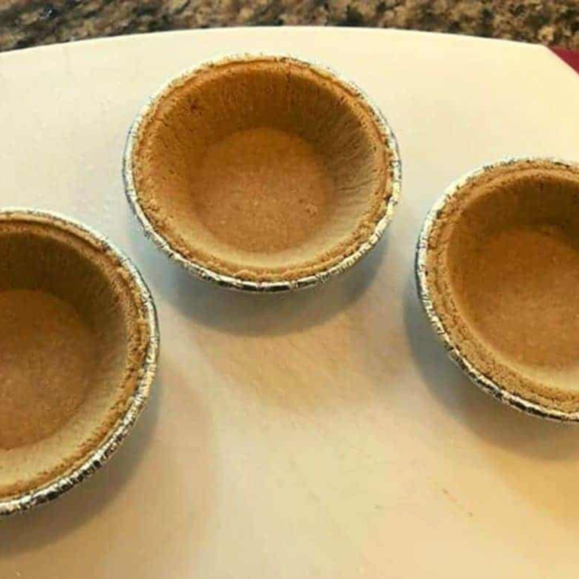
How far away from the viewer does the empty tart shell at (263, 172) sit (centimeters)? 45.9cm
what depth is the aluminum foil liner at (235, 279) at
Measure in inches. 16.5in
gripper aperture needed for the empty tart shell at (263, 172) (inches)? 3.3in
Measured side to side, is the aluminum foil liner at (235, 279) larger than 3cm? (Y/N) Y
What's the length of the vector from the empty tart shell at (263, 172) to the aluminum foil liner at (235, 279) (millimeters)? 52mm
